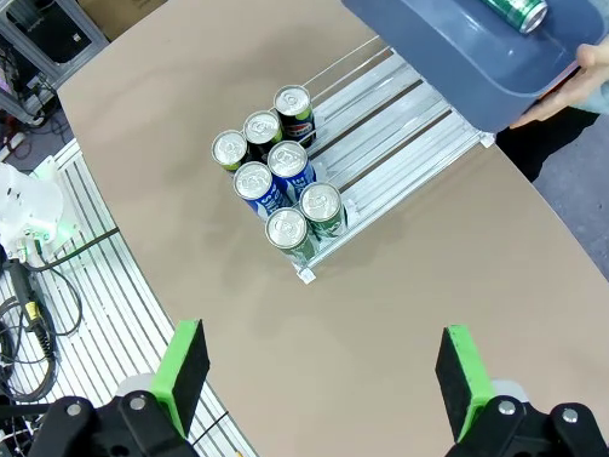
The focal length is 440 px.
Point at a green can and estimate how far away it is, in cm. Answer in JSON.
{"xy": [522, 7], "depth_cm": 42.5}
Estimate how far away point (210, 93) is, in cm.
77.5
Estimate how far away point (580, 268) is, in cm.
60.1
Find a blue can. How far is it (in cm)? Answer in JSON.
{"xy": [256, 186], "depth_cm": 55.7}
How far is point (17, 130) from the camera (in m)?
1.95
